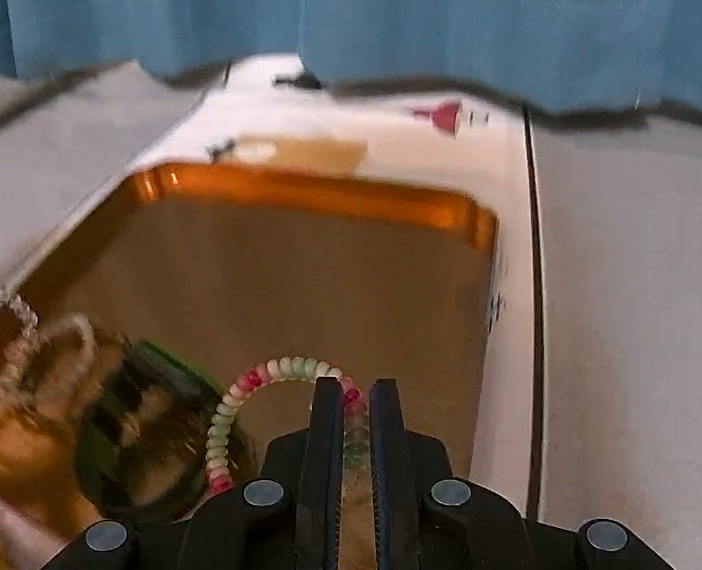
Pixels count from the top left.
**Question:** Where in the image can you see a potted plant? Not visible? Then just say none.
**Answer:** none

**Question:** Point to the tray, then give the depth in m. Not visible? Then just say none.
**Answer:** (316, 188), 0.328 meters

